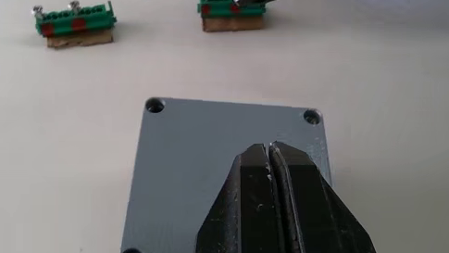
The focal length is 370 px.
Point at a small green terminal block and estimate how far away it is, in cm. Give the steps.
Location: (77, 26)
Edge pixels: (36, 27), (116, 20)
Size in the image = √((116 − 36)² + (27 − 20)²) = 80 px
Actual size ≈ 4.9 cm
Distance = focal length × actual size ÷ size in the image = 370 × 4.9 ÷ 80 = 22.7 cm
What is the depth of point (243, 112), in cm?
15.3
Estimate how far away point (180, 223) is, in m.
0.13
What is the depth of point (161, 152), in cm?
14.0
